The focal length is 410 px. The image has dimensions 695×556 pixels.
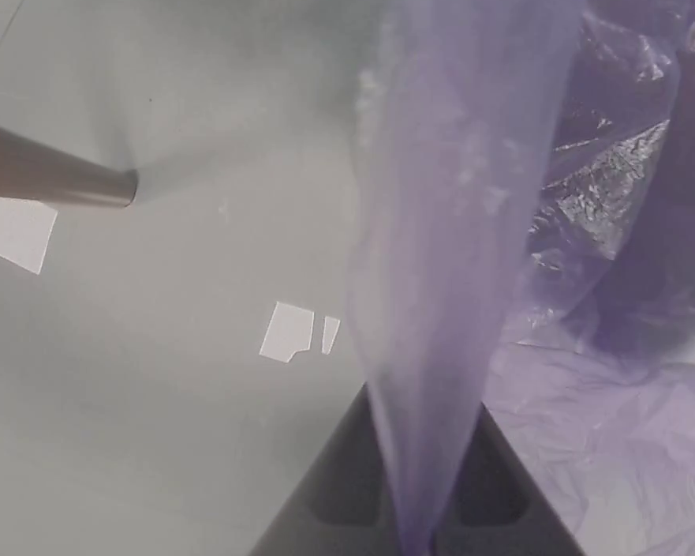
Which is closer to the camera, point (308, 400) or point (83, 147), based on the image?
point (83, 147)

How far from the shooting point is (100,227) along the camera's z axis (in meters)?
0.310

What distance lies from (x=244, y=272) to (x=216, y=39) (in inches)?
7.64

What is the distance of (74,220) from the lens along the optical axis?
304 millimetres

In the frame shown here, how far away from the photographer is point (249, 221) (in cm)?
33.5

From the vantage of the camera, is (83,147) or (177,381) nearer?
(83,147)

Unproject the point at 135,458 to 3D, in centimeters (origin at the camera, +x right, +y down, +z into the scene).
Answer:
(-19.0, 16.9, 35.6)

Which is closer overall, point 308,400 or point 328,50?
point 328,50

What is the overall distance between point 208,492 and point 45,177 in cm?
33.1

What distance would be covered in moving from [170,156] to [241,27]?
4.84 inches

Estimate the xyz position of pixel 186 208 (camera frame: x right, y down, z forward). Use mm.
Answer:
(-130, -51, 322)

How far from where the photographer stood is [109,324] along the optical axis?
328mm

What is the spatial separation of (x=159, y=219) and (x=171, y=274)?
4.4cm

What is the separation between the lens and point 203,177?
319 mm

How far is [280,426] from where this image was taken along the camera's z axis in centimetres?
37.7

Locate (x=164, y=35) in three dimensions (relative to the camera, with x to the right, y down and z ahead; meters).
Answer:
(-0.158, -0.187, 0.284)

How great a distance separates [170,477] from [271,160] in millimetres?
300

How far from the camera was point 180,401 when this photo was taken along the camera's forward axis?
1.160 feet

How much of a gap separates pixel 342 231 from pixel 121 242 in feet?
0.601

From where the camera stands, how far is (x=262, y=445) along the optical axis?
37.8cm

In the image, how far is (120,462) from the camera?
354mm
